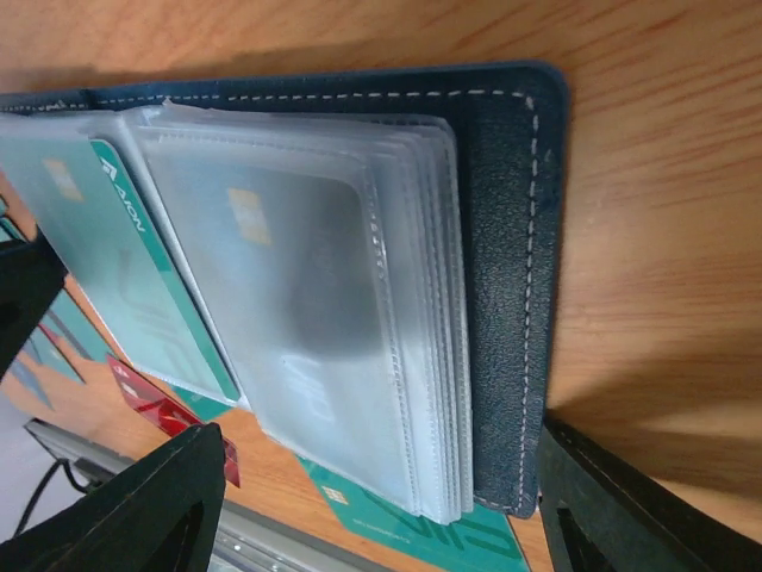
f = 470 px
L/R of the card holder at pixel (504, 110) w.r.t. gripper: right
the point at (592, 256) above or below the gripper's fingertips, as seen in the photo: above
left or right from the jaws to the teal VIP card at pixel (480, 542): right
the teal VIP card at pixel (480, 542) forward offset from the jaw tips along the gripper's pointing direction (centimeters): 2.0
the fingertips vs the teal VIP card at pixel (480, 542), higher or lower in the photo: higher
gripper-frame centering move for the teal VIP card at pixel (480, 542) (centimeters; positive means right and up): [3.0, -5.8]
